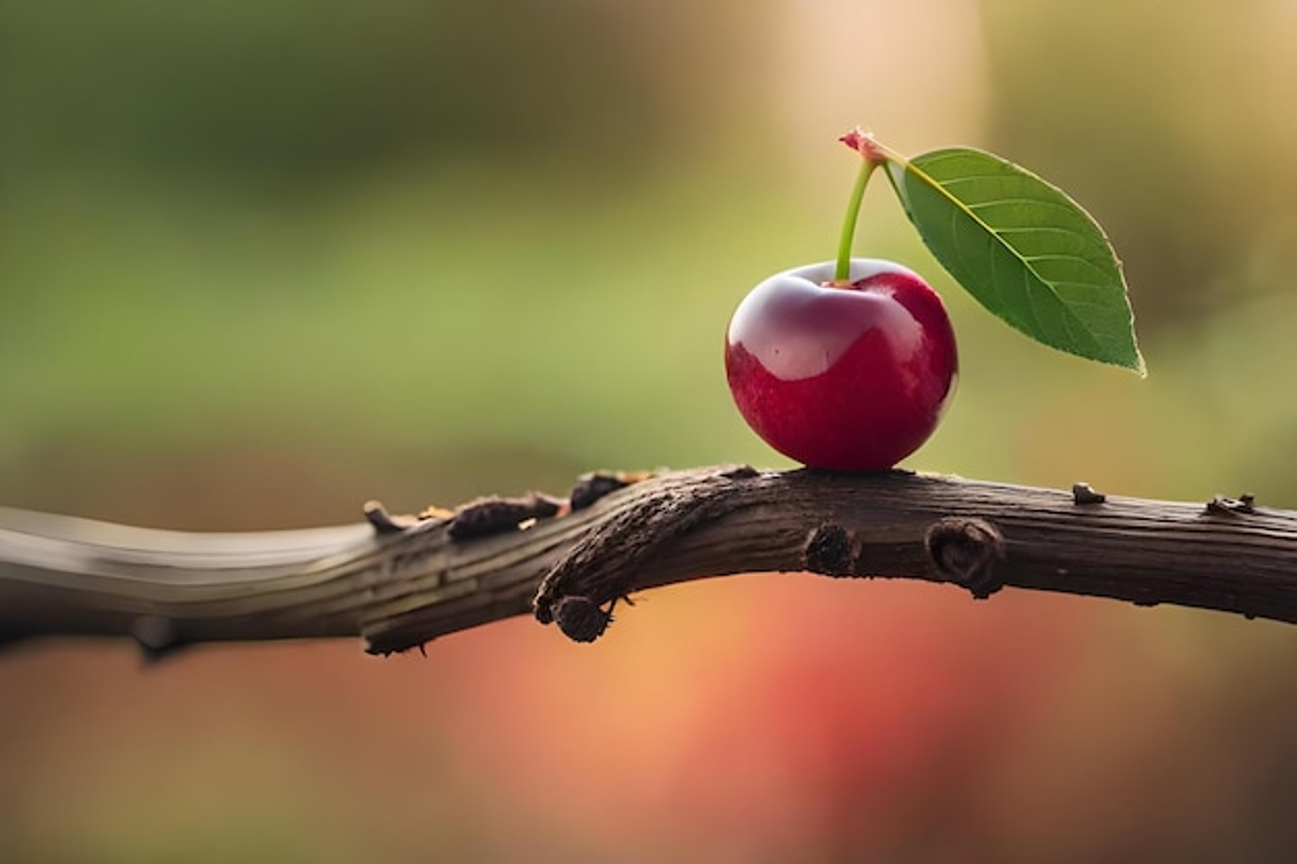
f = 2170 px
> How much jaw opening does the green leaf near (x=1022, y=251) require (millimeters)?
15 millimeters
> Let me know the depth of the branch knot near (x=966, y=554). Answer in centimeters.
21.5 centimeters
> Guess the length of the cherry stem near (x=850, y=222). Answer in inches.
0.6 inches
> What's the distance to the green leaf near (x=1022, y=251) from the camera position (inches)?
9.2 inches
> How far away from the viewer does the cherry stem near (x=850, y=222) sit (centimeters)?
23.8 centimeters
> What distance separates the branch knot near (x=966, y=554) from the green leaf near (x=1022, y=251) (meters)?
0.038 meters
